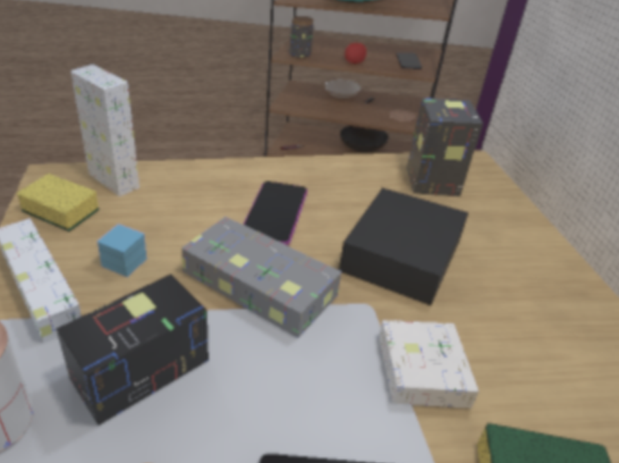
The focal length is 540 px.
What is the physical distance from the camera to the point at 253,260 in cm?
63.5

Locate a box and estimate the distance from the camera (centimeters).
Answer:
(442,147), 81.1 centimeters

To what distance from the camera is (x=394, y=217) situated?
71.9 centimetres

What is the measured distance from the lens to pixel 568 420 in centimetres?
56.2

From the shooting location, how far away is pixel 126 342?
0.470 m

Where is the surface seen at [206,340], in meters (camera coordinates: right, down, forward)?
(-0.105, 0.111, 0.538)

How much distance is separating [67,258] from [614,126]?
2.268 ft

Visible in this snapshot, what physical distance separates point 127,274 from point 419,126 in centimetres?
48.8

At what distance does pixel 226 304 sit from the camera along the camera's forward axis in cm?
63.1

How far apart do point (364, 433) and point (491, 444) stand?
105 millimetres

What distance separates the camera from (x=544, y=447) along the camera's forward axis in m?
0.496

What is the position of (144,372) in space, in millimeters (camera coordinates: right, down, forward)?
(-156, 134, 492)

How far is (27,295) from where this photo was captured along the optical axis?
55.4cm

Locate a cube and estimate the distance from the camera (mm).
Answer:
[122,251], 624 mm

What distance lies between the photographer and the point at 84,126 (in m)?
0.766
